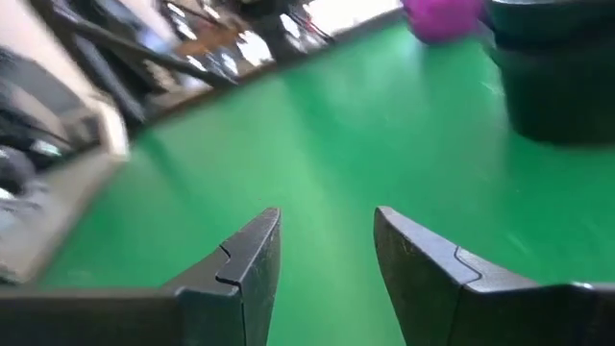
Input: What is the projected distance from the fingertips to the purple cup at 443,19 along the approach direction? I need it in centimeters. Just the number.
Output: 37.5
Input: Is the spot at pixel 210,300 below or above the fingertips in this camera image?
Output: below
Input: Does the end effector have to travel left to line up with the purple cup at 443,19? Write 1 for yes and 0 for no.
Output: 0
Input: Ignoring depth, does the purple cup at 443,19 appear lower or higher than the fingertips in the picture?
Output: higher
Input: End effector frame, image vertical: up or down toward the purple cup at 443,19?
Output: up
